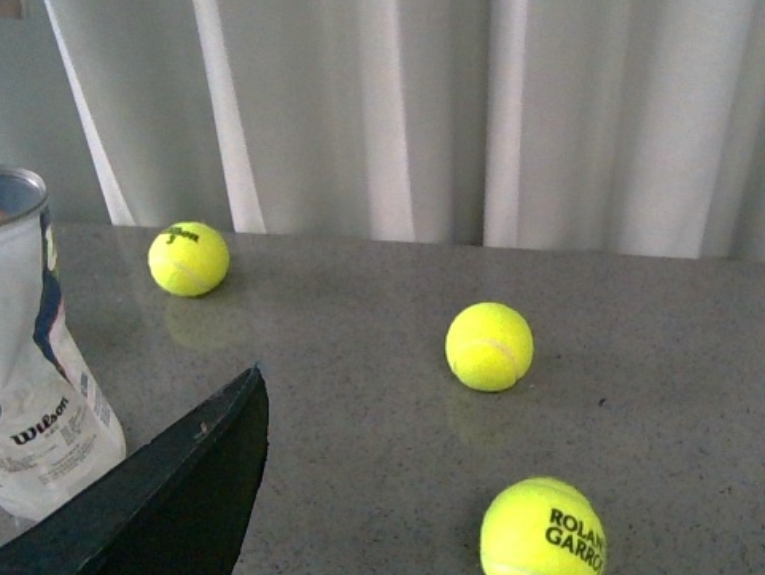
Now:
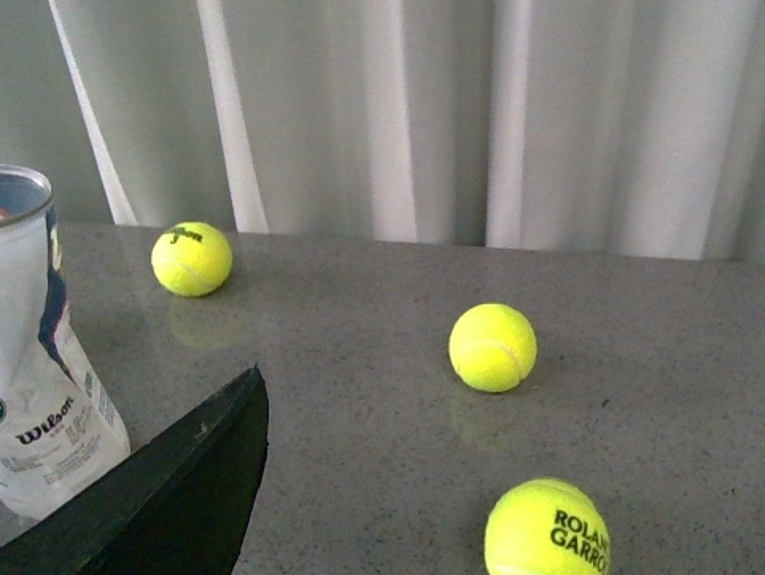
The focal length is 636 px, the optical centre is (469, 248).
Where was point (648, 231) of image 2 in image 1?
[645, 230]
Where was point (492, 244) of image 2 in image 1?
[489, 243]
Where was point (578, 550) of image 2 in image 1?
[573, 549]
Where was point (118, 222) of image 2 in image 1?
[115, 222]
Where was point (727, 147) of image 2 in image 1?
[724, 145]
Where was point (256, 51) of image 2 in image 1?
[253, 51]
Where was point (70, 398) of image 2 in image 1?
[65, 399]
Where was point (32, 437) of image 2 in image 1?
[27, 437]
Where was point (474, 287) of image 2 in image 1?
[471, 286]
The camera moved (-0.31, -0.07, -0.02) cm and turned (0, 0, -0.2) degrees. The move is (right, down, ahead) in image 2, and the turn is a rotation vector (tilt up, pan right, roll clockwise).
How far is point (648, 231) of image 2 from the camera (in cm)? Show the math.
In image 1: (645, 230)
Lens distortion: small
Corrected for the turn = (645, 230) rotated by (0, 0, 0.2) degrees = (645, 231)
Shift in x = 645 - 648 = -3 px, too small to triangulate
Depth by eye ≈ 68.9 cm
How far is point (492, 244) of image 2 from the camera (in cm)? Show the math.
In image 1: (489, 243)
Lens distortion: small
Corrected for the turn = (489, 243) rotated by (0, 0, 0.2) degrees = (489, 243)
Shift in x = 489 - 492 = -3 px, too small to triangulate
Depth by eye ≈ 70.9 cm
